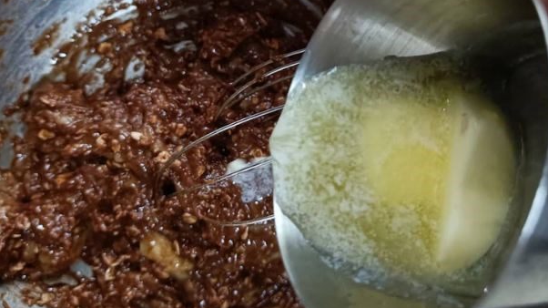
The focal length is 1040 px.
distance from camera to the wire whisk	28.5 centimeters
